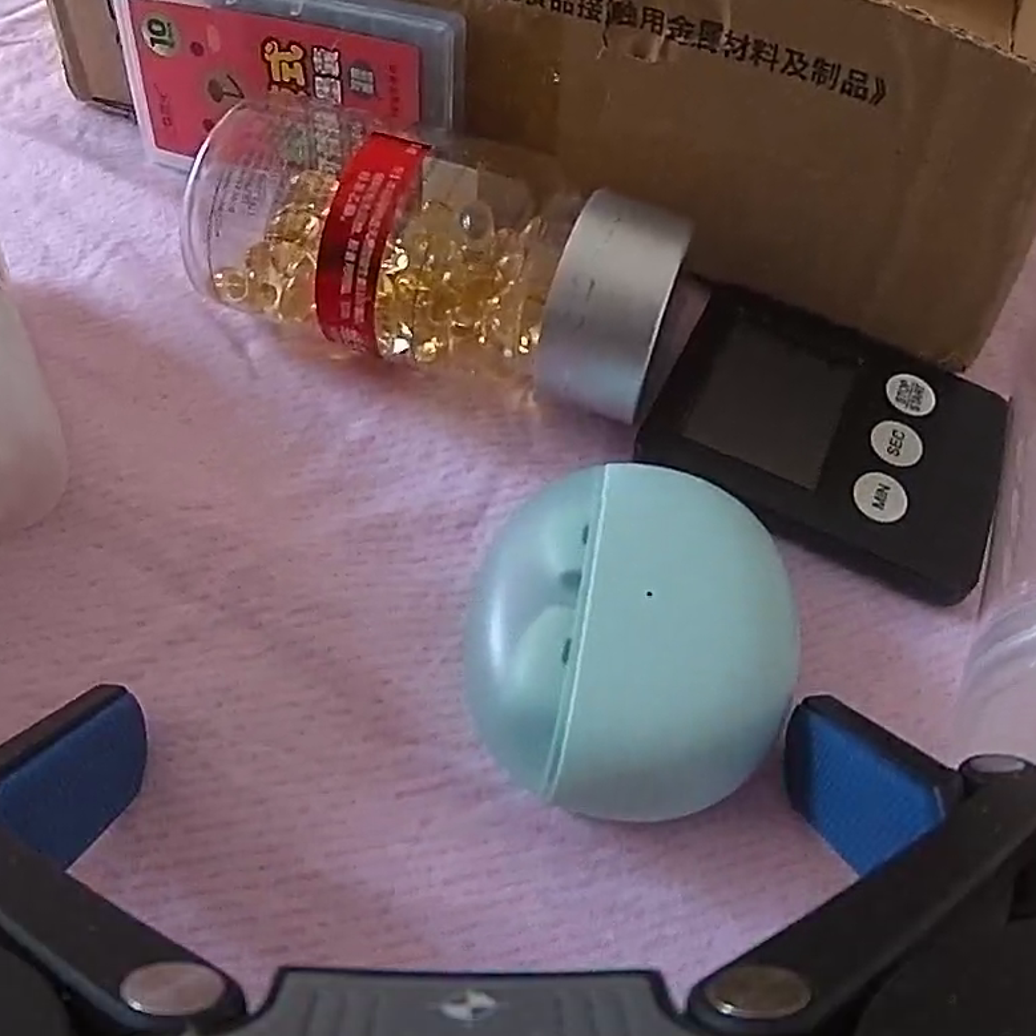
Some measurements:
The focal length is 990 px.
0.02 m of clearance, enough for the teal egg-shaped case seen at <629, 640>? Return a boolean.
false
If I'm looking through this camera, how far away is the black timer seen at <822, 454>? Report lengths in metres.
I'd say 0.176 m.
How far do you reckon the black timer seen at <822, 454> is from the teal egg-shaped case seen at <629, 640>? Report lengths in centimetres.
Around 6.9 cm.
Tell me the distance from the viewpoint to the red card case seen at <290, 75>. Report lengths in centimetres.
20.0 cm.
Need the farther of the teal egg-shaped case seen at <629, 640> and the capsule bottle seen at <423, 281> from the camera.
Looks like the capsule bottle.
